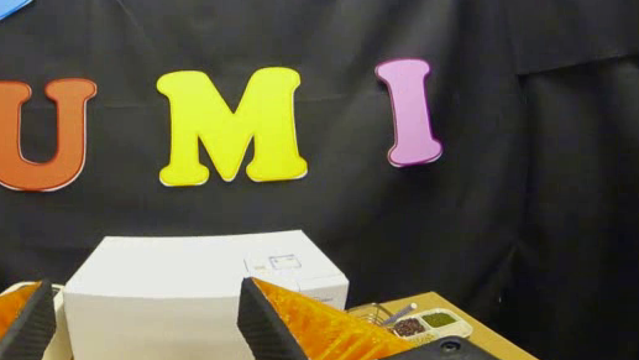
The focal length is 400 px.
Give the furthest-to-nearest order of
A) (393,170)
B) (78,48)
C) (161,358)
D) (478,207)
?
(478,207), (393,170), (78,48), (161,358)

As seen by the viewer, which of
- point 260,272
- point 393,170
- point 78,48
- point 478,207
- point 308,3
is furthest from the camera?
point 478,207

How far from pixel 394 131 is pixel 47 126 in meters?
0.852

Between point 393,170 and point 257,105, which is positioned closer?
point 257,105

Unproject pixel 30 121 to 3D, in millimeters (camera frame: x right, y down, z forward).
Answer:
(-638, -132, 699)

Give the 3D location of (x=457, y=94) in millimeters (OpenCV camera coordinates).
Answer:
(423, -249, 1095)

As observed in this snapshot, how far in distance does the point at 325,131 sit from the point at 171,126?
374 millimetres

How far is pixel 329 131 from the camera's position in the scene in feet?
3.183

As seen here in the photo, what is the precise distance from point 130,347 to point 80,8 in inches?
33.11

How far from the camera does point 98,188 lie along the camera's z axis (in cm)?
78.5

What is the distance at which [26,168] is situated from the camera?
706 millimetres

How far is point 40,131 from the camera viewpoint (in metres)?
0.712

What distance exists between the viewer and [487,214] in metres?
1.162

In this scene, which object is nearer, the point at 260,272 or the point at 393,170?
the point at 260,272

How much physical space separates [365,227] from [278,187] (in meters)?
0.268

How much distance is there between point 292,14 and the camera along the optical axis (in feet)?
2.973

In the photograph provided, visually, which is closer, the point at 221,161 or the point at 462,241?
the point at 221,161

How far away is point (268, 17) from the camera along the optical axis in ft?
2.905

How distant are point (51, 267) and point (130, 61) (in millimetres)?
600

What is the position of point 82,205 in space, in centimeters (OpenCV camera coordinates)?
(-52.3, 8.5, 77.5)

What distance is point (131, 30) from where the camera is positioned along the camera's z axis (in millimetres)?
776

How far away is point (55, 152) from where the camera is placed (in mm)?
733

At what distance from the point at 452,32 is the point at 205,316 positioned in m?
1.029
